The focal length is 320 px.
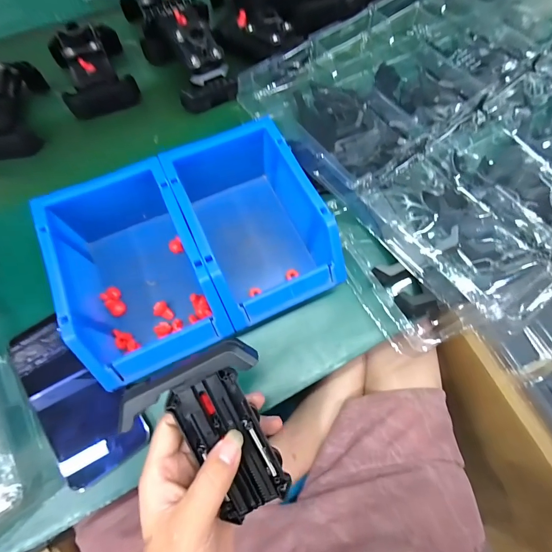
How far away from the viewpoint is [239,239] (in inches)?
14.52

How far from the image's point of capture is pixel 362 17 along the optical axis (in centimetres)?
40.1

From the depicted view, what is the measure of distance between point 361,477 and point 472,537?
0.477 feet

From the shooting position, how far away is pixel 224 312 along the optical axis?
288mm

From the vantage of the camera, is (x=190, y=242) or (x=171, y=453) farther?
(x=190, y=242)

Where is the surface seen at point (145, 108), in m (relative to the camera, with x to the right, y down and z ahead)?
(-0.184, -0.236, 0.455)

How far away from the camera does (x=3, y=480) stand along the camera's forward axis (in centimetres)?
26.8

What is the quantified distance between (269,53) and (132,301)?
37.6 cm

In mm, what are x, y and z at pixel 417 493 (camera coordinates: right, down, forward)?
(180, 278, 412)

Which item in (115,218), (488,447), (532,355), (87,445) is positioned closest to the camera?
(87,445)

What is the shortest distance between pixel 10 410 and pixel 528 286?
19.46 inches

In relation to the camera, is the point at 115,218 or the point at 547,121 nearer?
the point at 115,218

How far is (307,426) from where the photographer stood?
523 mm

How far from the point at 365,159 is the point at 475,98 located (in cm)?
14.2

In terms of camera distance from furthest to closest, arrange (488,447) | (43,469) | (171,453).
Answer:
(488,447), (43,469), (171,453)

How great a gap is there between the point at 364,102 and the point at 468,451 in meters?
0.665

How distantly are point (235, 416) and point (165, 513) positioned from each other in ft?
0.228

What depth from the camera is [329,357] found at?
1.103 ft

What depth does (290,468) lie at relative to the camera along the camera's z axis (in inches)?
19.74

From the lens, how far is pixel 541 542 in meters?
0.548

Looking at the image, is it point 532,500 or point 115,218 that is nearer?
point 115,218

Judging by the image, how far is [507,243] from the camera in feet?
1.048

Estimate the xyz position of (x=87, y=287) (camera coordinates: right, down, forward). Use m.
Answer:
(-0.180, 0.011, 0.308)
